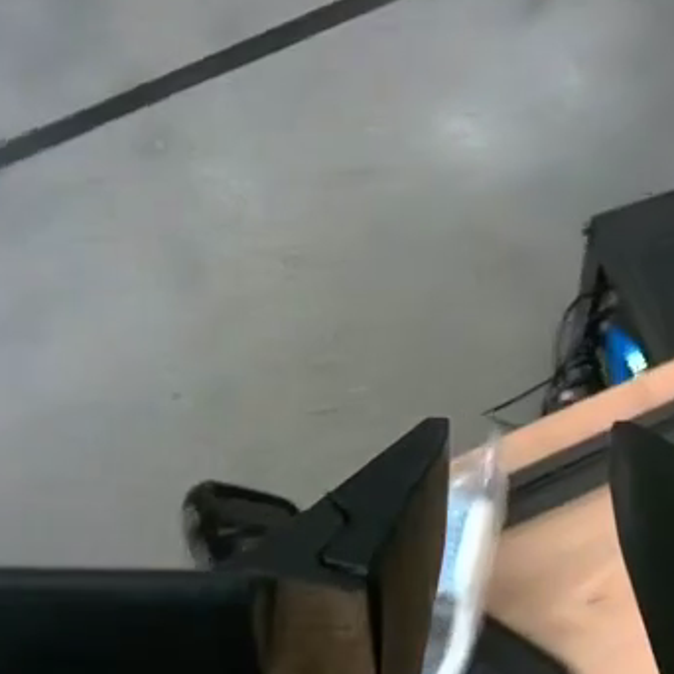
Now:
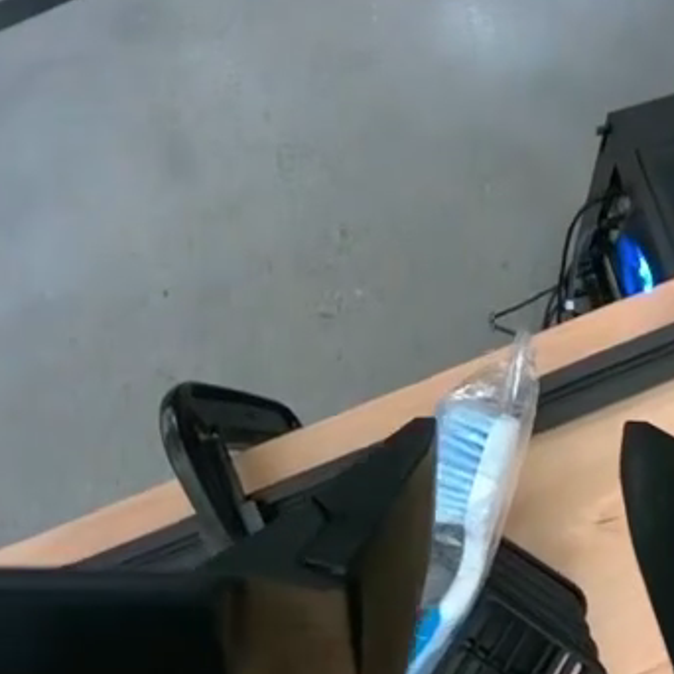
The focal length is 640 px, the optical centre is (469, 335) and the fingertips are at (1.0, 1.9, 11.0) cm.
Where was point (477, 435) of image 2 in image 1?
[463, 516]
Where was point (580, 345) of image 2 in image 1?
[572, 432]
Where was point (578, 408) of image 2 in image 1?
[568, 492]
